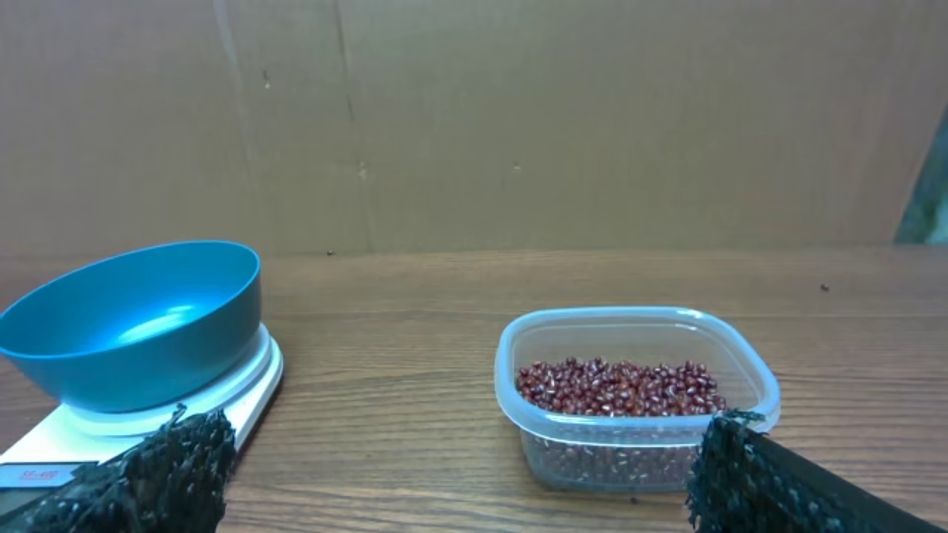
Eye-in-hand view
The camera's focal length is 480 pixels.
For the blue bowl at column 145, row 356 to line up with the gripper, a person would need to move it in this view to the right.
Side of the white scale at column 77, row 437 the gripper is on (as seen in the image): right
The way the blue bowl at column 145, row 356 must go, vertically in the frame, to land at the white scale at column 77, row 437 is down.
